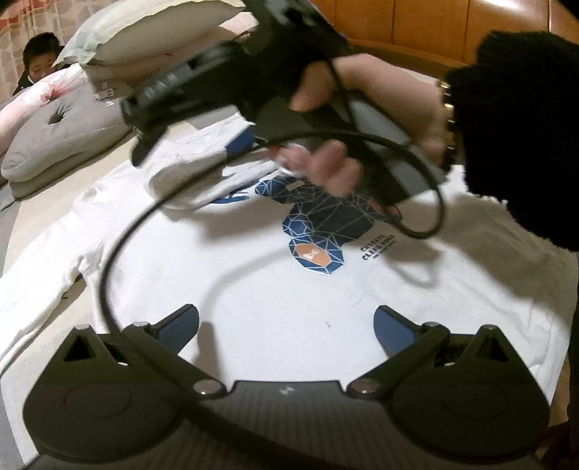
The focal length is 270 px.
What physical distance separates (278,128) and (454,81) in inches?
4.67

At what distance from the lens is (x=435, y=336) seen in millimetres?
82

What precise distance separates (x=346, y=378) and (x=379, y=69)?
0.172m

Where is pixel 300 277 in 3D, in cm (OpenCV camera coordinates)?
(0.9, 2.2, 17.7)

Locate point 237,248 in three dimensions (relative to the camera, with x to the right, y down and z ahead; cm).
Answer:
(-3.7, 0.4, 19.8)

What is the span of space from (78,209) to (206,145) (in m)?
0.185

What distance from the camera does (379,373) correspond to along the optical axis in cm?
6.7

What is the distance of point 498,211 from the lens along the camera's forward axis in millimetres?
209

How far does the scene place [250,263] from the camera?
18.8 centimetres

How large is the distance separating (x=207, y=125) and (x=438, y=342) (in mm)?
401

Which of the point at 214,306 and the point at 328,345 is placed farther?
the point at 214,306

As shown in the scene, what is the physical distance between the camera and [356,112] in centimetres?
13.5

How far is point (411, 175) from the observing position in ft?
0.432

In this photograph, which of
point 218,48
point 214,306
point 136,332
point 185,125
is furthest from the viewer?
point 185,125

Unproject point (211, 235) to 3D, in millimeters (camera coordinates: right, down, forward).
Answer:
(-60, -6, 209)

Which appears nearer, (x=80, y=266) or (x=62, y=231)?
(x=80, y=266)

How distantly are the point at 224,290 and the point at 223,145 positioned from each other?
8.39 inches

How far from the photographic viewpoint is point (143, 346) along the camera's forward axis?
0.253 feet

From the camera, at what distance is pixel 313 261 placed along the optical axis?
185mm

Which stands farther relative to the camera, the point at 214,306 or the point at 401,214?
the point at 401,214

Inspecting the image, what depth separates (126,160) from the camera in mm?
332

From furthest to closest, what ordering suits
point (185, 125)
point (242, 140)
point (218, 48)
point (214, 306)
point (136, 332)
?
point (185, 125)
point (242, 140)
point (214, 306)
point (218, 48)
point (136, 332)

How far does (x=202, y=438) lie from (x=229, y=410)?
11mm
